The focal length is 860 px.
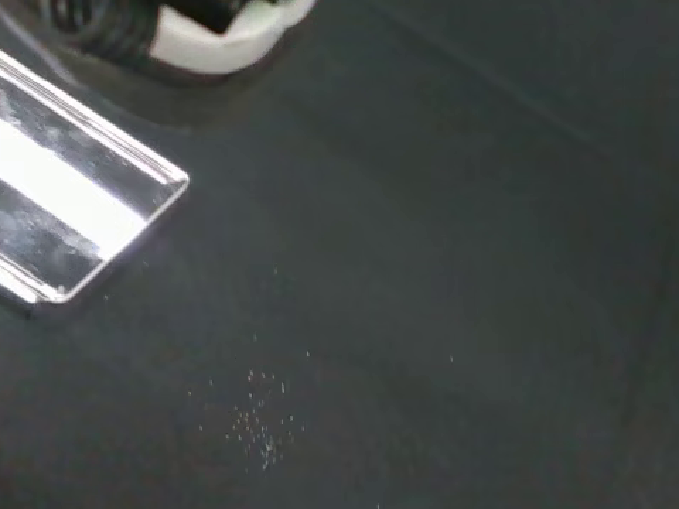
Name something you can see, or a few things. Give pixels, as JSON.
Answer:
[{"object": "clear two-tier rack", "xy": [45, 194]}]

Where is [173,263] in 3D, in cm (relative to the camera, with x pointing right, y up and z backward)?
(-7.4, -0.4, -38.5)

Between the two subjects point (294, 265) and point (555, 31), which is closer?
point (294, 265)

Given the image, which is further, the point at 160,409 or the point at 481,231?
the point at 481,231

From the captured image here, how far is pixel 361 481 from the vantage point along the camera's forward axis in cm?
35.3

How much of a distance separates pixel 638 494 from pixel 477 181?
0.190 metres

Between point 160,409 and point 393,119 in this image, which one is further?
point 393,119

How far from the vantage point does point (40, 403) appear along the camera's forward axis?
12.76 inches

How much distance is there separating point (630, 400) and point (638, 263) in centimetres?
10.3

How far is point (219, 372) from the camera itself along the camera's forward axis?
35.9cm

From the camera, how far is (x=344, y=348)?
1.280ft

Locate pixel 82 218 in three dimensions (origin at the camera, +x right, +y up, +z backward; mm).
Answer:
(-112, 16, -379)

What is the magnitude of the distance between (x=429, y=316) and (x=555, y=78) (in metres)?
0.260

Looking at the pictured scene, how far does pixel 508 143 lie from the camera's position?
53.4 cm

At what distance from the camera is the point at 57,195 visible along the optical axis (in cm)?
38.2

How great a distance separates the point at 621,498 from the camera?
0.396 metres

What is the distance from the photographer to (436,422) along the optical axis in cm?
38.4

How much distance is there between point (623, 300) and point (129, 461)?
0.287m
